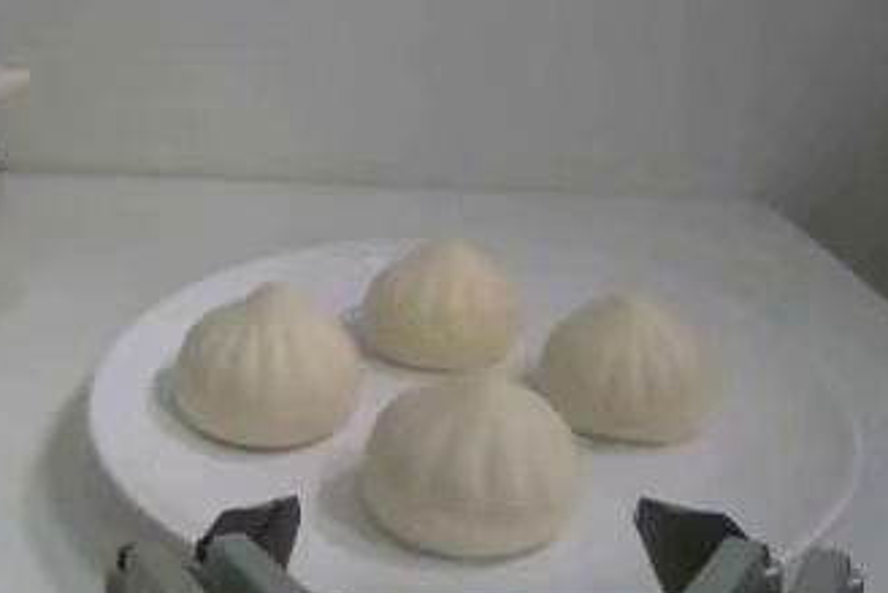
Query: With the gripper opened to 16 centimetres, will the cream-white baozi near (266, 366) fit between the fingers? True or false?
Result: True
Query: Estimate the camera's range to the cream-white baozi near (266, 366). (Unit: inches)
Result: 13.3 inches
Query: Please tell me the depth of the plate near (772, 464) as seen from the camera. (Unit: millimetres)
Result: 341 millimetres
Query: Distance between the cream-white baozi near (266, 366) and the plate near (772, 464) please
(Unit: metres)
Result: 0.198 metres
